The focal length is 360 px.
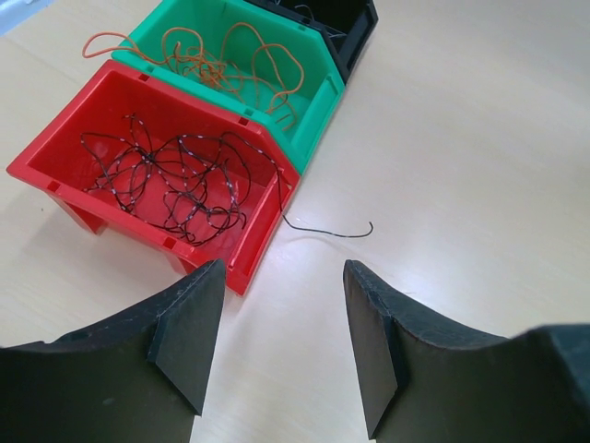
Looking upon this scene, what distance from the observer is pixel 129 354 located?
6.7 cm

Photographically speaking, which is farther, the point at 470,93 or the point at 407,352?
the point at 470,93

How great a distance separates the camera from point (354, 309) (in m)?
0.13

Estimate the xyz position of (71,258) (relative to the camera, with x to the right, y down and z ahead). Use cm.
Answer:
(-19.0, 2.7, 30.0)

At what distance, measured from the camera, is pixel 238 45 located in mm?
368

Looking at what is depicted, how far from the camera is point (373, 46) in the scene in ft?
1.46

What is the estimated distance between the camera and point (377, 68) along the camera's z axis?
433 millimetres

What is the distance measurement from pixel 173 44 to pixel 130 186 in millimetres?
142

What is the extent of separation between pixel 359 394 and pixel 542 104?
42.1 centimetres

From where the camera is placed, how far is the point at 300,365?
0.30m

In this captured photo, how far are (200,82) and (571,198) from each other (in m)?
0.43

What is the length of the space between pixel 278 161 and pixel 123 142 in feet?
0.49

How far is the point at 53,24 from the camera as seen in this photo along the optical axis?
38.8cm

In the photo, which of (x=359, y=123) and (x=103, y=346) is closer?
(x=103, y=346)

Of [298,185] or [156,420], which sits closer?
[156,420]

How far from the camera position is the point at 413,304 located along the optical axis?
0.10 metres

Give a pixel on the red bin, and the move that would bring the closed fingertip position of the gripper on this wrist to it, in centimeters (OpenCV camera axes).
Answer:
(54, 148), offset (-17.2, -7.4, 11.2)

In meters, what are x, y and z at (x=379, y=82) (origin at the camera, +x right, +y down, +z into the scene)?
(0.097, -0.170, 0.425)
